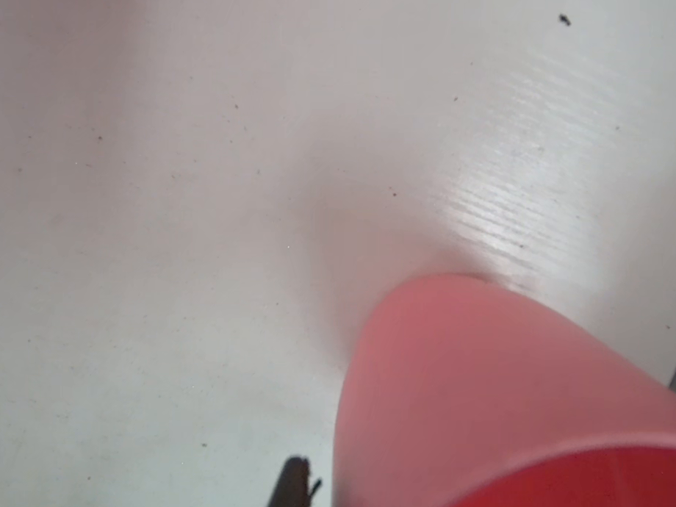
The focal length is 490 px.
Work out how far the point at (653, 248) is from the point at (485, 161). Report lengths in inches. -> 2.5 inches
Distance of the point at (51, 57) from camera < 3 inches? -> No
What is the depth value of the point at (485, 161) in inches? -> 6.2 inches
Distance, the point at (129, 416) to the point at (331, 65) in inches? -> 5.2 inches
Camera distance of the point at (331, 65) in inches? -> 5.9 inches
